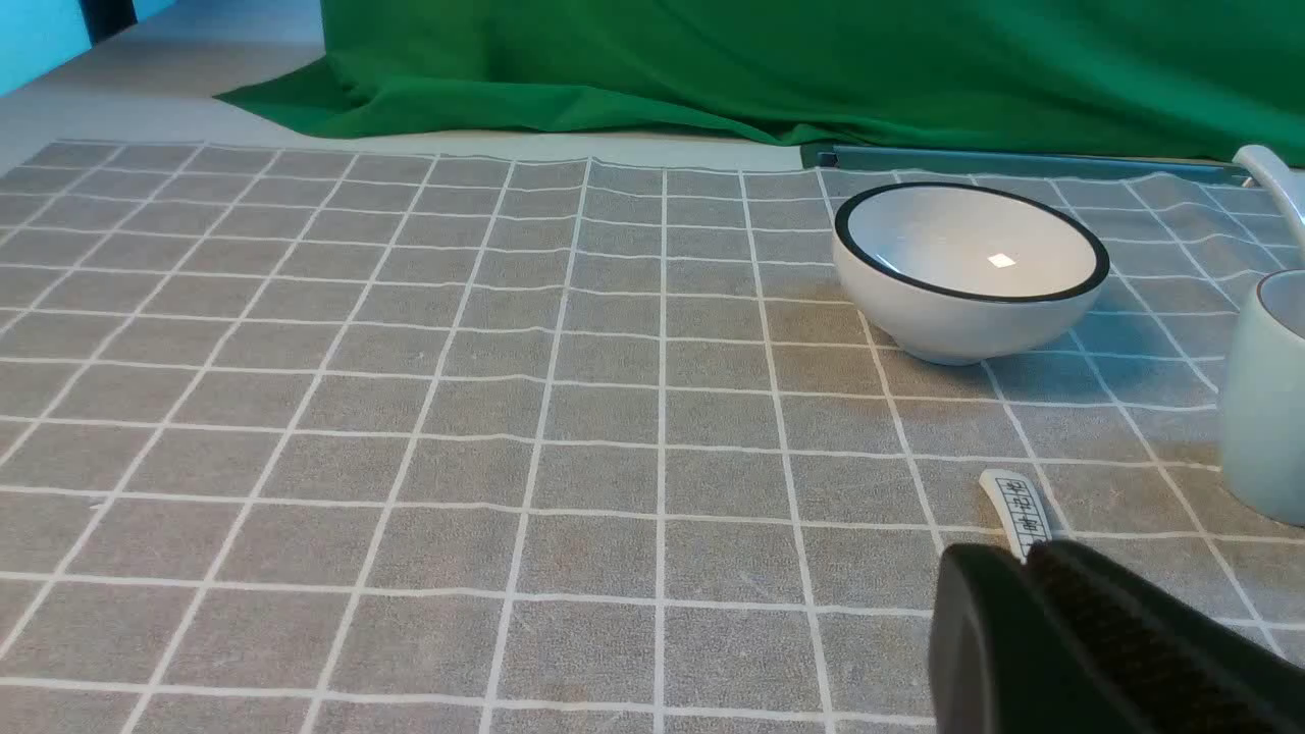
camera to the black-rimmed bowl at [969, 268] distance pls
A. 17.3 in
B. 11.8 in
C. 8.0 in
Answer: A. 17.3 in
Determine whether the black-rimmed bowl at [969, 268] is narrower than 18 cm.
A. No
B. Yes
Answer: B. Yes
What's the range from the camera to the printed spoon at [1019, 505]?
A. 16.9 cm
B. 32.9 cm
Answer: B. 32.9 cm
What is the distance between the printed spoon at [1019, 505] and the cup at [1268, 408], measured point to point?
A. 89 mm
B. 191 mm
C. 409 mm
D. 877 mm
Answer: A. 89 mm
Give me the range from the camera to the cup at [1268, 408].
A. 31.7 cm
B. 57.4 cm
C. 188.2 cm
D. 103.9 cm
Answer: A. 31.7 cm
